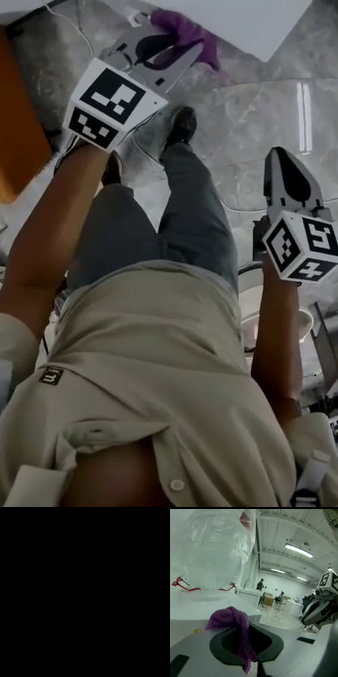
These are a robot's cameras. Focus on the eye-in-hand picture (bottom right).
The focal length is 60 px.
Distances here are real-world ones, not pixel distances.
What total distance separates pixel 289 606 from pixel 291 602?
0.230 meters

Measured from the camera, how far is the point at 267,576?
491.8 centimetres

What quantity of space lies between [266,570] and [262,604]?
10.100 feet

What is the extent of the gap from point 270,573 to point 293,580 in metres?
2.260

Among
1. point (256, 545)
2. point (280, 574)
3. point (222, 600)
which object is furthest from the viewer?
point (280, 574)

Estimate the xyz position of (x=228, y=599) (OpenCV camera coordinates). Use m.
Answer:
(-0.082, 0.022, 0.173)

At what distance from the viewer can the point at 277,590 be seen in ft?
16.428

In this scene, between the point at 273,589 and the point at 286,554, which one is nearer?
the point at 286,554

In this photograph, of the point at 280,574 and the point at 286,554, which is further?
the point at 280,574

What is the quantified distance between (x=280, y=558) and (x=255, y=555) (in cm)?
171.2

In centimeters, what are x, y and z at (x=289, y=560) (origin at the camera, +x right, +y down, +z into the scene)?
(235.5, -200.5, 319.3)

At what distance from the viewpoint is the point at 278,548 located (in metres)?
2.440

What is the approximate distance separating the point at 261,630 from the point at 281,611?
3.335m

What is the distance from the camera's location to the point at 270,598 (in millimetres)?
3349

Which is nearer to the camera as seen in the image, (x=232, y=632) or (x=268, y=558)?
(x=232, y=632)

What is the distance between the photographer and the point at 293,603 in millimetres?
2691

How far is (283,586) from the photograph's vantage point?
4.961m

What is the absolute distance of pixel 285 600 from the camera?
2.804 m

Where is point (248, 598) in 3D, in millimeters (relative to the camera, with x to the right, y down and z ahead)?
(-99, 116, 1118)

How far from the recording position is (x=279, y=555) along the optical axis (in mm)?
2758

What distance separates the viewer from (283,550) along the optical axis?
8.175 ft

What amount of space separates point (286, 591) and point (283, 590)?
0.380m

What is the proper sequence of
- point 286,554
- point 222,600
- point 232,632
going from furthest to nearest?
point 286,554 → point 222,600 → point 232,632
